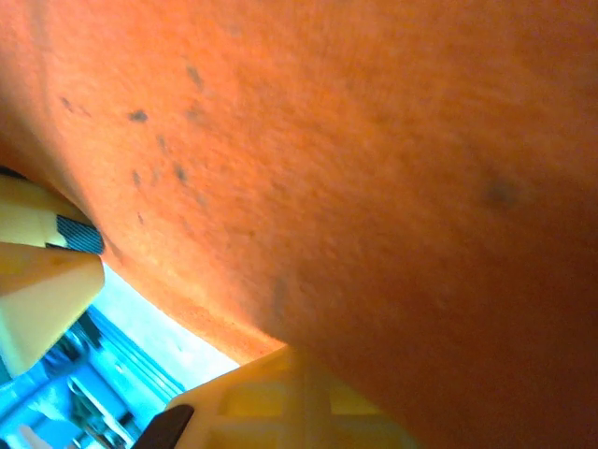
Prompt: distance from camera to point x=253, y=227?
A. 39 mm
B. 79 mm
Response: B

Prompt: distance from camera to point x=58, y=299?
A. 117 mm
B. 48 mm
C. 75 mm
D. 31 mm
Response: A

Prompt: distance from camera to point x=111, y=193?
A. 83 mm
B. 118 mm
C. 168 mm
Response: B

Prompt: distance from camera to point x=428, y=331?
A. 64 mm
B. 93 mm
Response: A

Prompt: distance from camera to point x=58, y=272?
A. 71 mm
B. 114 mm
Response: B

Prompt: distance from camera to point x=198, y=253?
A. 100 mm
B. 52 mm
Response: A

